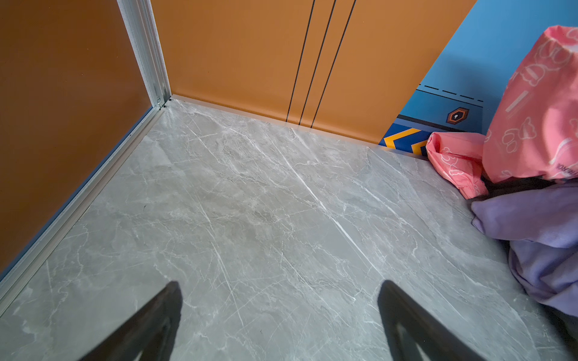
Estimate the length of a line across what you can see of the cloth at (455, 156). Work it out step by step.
Actual size ~ 12.7 cm
Opposite edges: (454, 132), (457, 187)
Apparent size = sqrt((457 - 454)**2 + (187 - 132)**2) = 55 px
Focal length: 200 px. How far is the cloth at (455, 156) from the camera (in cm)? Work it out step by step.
Depth = focal length * actual size / apparent size = 200 * 12.7 / 55 = 46.2 cm
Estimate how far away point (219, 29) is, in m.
0.432
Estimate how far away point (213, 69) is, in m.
0.495
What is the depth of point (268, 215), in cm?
36.9
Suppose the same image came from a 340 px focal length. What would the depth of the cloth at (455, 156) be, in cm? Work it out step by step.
Depth = focal length * actual size / apparent size = 340 * 12.7 / 55 = 78.5 cm
